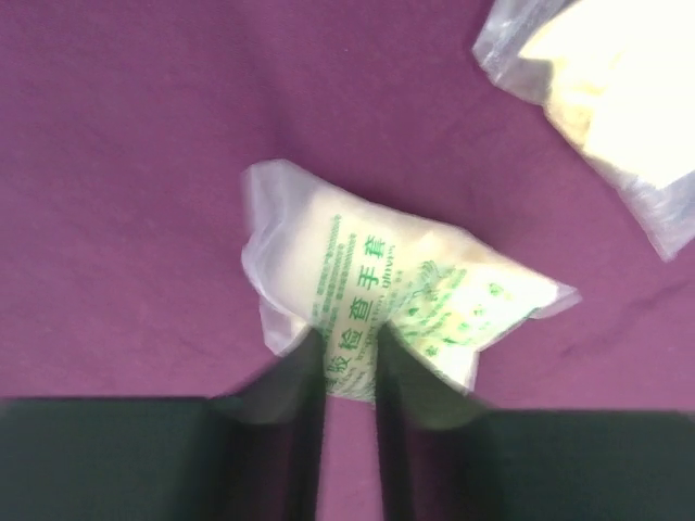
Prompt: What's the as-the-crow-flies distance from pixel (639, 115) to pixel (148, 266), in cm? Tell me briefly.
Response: Roughly 17.5 cm in a straight line.

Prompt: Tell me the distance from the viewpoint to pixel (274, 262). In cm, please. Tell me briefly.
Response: 13.5 cm.

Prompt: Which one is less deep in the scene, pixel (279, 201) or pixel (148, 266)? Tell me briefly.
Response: Should be pixel (279, 201).

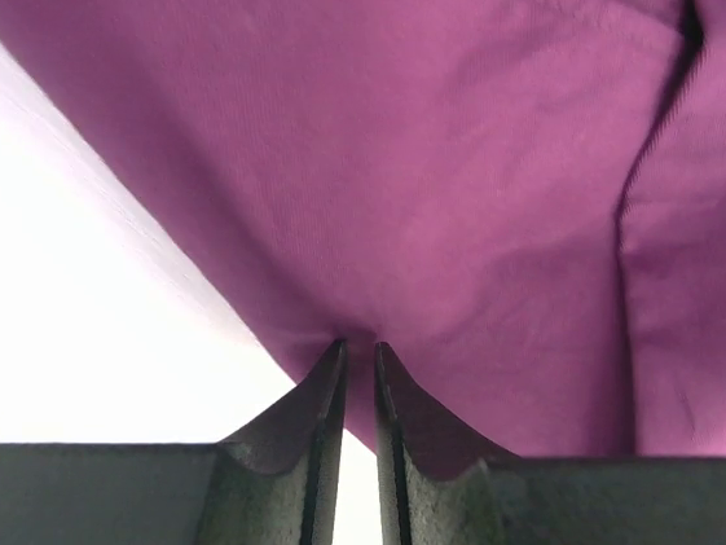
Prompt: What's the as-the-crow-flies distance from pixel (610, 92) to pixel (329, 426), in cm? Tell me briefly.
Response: Roughly 10.5 cm in a straight line.

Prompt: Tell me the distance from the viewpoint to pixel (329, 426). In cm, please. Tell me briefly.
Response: 9.2 cm.

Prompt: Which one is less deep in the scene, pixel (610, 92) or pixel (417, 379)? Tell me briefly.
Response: Should be pixel (610, 92).

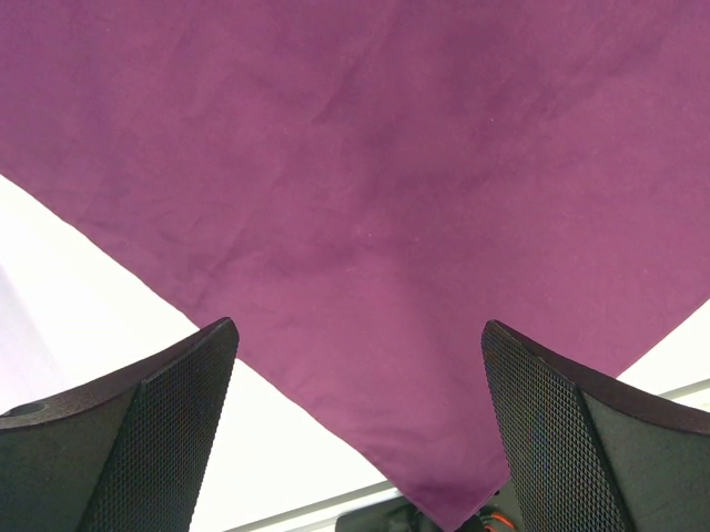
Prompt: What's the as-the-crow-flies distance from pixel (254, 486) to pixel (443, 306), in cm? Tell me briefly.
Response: Roughly 24.8 cm in a straight line.

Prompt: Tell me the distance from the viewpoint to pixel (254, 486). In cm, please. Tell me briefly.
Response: 40.2 cm.

